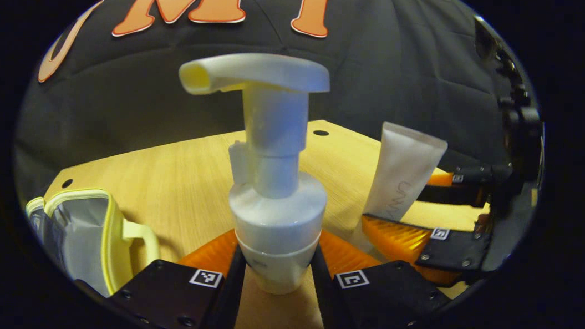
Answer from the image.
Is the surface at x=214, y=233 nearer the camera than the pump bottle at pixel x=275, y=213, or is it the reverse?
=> the pump bottle at pixel x=275, y=213
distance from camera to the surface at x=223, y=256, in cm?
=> ~9.2 centimetres
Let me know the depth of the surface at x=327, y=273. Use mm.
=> ~79 millimetres
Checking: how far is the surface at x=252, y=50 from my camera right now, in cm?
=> ~42.7 centimetres
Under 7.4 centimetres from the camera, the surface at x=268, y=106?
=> yes
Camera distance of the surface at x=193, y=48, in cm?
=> ~32.2 centimetres
